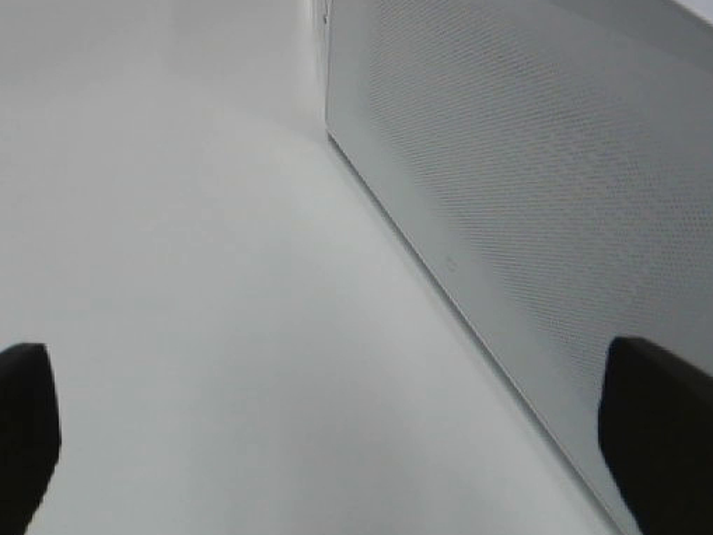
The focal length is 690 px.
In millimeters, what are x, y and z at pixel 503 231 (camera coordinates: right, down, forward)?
(76, -19, 358)

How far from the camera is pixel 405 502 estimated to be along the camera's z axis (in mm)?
364

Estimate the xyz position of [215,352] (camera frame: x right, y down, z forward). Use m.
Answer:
(-0.084, 0.050, 0.413)

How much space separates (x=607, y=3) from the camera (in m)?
0.243

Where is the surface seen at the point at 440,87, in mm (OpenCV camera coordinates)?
(45, -96, 363)

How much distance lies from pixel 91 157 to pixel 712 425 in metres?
0.495

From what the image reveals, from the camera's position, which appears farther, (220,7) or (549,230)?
(220,7)

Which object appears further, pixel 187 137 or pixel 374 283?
pixel 187 137

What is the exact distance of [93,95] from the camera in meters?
0.557

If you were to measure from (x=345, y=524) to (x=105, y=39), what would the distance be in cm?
47.1

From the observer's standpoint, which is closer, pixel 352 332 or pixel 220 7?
pixel 352 332

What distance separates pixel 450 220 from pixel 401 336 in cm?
7.7

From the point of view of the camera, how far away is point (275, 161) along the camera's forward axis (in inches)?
20.33

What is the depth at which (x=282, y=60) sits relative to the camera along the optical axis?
595mm

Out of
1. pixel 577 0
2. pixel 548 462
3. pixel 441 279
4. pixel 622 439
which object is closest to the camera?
pixel 622 439

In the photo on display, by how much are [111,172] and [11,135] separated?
9.4 centimetres

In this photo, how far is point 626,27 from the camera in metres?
0.239

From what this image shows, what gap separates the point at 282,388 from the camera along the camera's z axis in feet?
1.312

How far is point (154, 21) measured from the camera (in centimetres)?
62.7

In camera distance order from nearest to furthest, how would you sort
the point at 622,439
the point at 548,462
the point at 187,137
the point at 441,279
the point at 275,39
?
the point at 622,439
the point at 548,462
the point at 441,279
the point at 187,137
the point at 275,39

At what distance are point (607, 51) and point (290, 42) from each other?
0.412 meters

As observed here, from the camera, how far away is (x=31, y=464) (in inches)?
4.39

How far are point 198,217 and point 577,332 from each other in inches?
10.55
